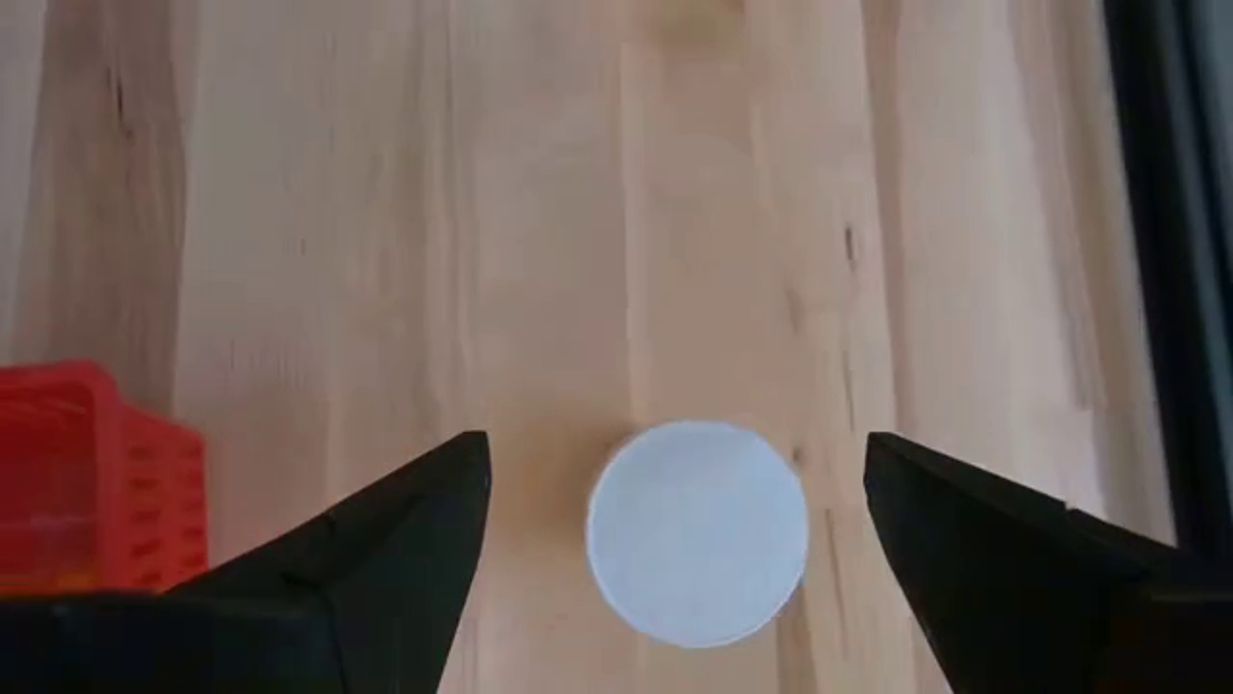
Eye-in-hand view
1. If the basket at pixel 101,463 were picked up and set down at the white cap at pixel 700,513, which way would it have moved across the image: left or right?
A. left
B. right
B
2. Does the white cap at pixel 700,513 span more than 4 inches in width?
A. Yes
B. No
B
